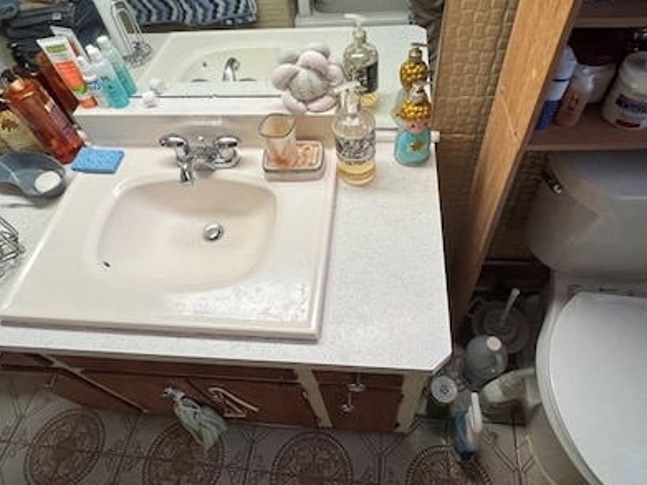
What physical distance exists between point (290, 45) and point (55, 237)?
2.00ft

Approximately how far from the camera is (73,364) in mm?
898

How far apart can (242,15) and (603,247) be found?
3.06 feet

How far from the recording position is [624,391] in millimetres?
883

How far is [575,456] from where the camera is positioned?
0.85 metres

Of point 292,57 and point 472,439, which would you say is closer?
point 292,57

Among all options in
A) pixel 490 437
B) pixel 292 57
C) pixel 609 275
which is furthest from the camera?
pixel 490 437

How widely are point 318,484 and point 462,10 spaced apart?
48.4 inches

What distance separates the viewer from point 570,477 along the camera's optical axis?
1082 millimetres

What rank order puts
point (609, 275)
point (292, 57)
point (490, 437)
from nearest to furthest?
point (292, 57)
point (609, 275)
point (490, 437)

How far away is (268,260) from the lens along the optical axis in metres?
0.75

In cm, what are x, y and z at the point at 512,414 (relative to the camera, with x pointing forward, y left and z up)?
(127, -57, -52)

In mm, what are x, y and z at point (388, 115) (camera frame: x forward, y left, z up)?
(888, -143, 282)

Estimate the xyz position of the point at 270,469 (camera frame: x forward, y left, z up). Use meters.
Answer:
(1.25, 0.15, -0.65)

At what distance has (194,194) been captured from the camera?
94cm

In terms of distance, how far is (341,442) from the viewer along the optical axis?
4.18 ft

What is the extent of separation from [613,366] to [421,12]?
0.86m

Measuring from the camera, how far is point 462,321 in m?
1.34

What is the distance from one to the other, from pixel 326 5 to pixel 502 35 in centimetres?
35

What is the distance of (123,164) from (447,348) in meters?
0.78

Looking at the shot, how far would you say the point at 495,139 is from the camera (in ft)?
2.63

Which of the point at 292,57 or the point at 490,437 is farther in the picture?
the point at 490,437

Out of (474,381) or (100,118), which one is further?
(474,381)
